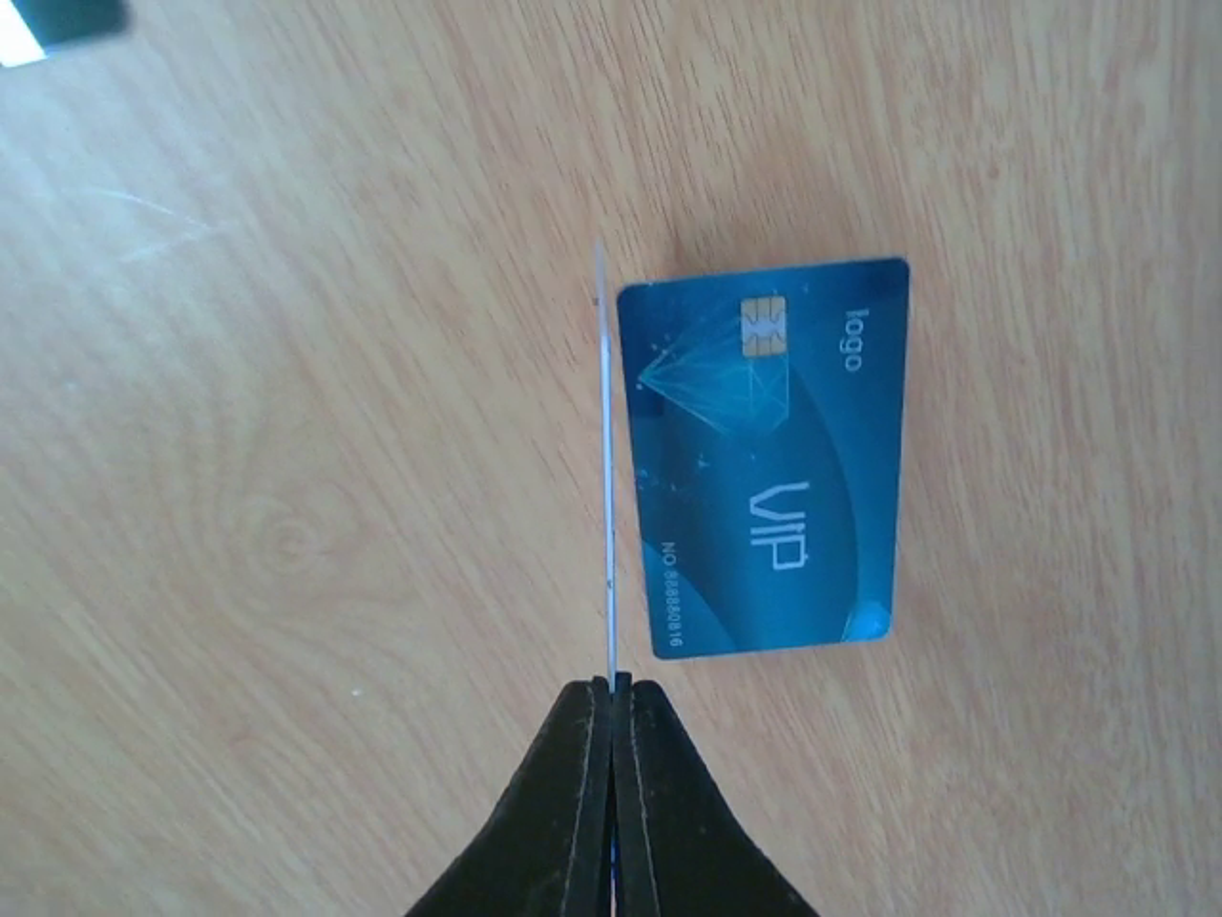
<question>1 inch wide hole, the blue card pass or not
A: Yes
B: No</question>
<answer>B</answer>
